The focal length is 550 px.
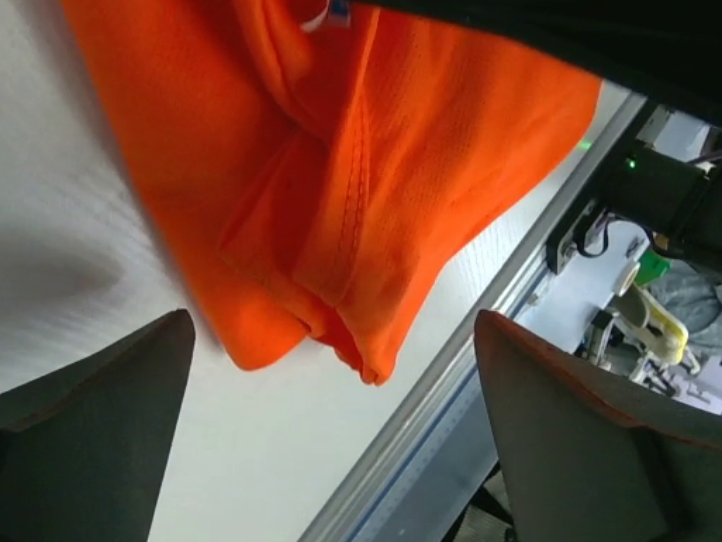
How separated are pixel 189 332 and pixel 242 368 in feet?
0.153

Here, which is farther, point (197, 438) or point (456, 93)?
point (197, 438)

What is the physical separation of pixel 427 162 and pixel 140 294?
3.49 inches

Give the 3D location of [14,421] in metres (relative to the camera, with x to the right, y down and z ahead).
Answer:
(-0.048, 0.021, 0.075)

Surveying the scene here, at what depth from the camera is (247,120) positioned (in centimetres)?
12.6

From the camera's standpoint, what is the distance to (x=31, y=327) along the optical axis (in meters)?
0.130

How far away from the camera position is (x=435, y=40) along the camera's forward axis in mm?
135

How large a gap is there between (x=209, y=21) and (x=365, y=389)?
247 mm

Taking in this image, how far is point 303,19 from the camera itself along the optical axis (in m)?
0.110

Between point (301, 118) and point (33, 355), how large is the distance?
0.293ft

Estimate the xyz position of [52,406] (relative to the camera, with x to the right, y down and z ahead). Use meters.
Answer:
(-0.047, 0.020, 0.082)

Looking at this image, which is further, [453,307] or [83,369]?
[453,307]

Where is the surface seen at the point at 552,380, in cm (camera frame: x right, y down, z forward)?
(3.4, 1.9, 9.9)

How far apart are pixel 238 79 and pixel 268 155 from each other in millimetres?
21

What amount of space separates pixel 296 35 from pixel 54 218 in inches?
2.66

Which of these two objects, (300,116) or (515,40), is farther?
(300,116)

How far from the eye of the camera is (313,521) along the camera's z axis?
37.4 cm

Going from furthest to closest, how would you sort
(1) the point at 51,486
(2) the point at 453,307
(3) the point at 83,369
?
(2) the point at 453,307
(3) the point at 83,369
(1) the point at 51,486

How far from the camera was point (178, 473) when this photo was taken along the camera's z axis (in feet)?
0.702

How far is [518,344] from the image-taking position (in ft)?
0.390

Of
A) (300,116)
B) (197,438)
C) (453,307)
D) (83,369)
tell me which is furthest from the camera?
(453,307)

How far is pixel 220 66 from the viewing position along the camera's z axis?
0.377 ft

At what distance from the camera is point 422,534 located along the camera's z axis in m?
0.725
